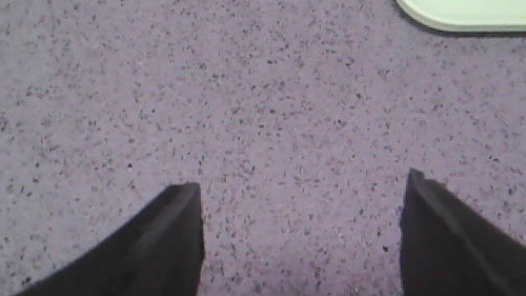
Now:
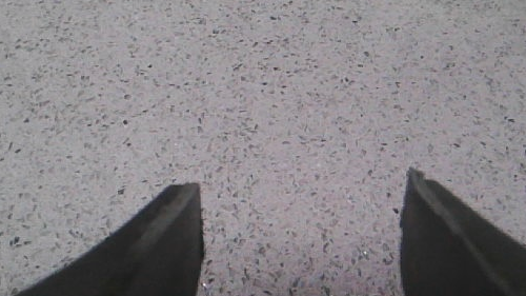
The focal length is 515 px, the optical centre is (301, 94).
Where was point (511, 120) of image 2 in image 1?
[496, 160]
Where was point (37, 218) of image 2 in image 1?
[47, 260]
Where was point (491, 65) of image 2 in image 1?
[477, 106]
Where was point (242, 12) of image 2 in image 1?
[241, 56]
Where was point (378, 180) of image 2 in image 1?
[368, 219]
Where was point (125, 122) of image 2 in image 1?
[130, 166]
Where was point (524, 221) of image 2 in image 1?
hidden
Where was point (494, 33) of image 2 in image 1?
[480, 74]
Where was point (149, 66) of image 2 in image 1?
[153, 111]
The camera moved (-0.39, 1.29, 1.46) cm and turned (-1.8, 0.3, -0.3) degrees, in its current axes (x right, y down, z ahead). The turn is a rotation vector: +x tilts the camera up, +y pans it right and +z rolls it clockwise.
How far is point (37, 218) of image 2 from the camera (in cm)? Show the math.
In image 1: (47, 260)
Lens distortion: small
With the camera's turn undone = (47, 260) rotated by (1.8, -0.3, 0.3) degrees = (45, 241)
Disparity in y = 241 - 218 = 23 px
Pixels from centre = 241 - 94 = 147 px
Depth = (focal length * move down - pixels from centre * move ahead) / disparity = (515 * 1.29 - 147 * 1.46) / 23 = (664.35 - 214.62) / 23 = 449.73 / 23 = 19.6 cm
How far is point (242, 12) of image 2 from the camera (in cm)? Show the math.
In image 1: (241, 56)
Lens distortion: small
With the camera's turn undone = (241, 56) rotated by (1.8, -0.3, 0.3) degrees = (238, 39)
Disparity in y = 39 - 12 = 27 px
Pixels from centre = 39 - 94 = -55 px
Depth = (focal length * move down - pixels from centre * move ahead) / disparity = (515 * 1.29 - (-55) * 1.46) / 27 = (664.35 - (-80.3)) / 27 = 744.65 / 27 = 27.6 cm
